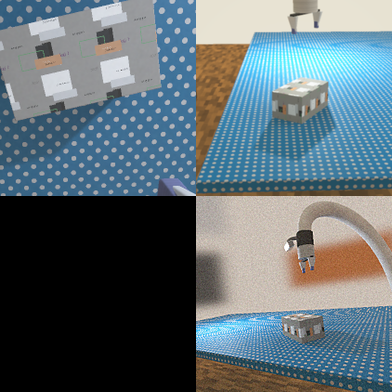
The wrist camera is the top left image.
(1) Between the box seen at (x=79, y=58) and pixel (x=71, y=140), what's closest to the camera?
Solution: The nearer one is the box seen at (x=79, y=58).
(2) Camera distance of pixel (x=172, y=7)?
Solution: That's 36.3 centimeters.
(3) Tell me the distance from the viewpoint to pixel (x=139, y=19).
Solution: Somewhere near 27.2 centimeters.
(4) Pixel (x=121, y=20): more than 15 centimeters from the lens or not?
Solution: Yes.
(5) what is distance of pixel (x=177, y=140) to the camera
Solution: 41.2 centimeters, roughly.
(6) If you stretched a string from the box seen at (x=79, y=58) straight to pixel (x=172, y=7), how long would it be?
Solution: About 17.5 centimeters.
